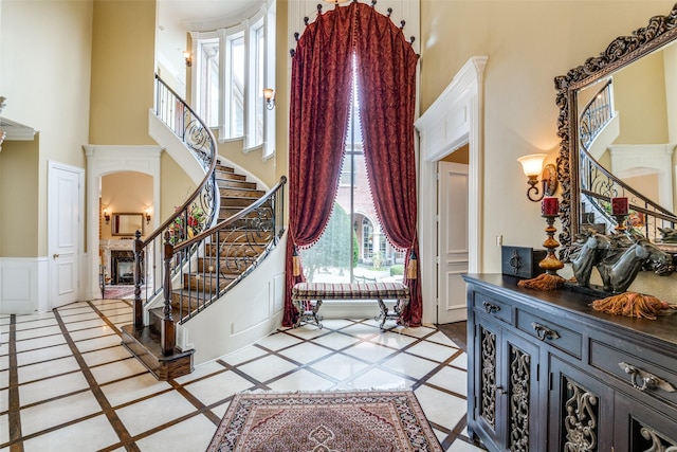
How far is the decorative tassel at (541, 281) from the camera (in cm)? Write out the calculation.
Opposite edges: (518, 281), (565, 281)
Physical size: about 26.2 cm
Apparent size = 565 - 518 = 47 px
Focal length: about 320 px
Distance from the camera = focal length * physical size / apparent size = 320 * 26.2 / 47 = 178.4 cm
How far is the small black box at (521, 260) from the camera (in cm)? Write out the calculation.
Opposite edges: (501, 255), (546, 255)
Physical size: about 29.7 cm
Apparent size = 546 - 501 = 45 px
Distance from the camera = focal length * physical size / apparent size = 320 * 29.7 / 45 = 211.2 cm
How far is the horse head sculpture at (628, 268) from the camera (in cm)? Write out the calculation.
Opposite edges: (603, 288), (665, 251)
Physical size: about 32.5 cm
Apparent size = sqrt((665 - 603)^2 + (288 - 251)^2) = 72 px
Distance from the camera = focal length * physical size / apparent size = 320 * 32.5 / 72 = 144.4 cm
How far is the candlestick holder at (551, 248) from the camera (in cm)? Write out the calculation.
Opposite edges: (545, 217), (553, 274)
Physical size: about 34.0 cm
Apparent size = sqrt((553 - 545)^2 + (274 - 217)^2) = 58 px
Distance from the camera = focal length * physical size / apparent size = 320 * 34.0 / 58 = 187.6 cm
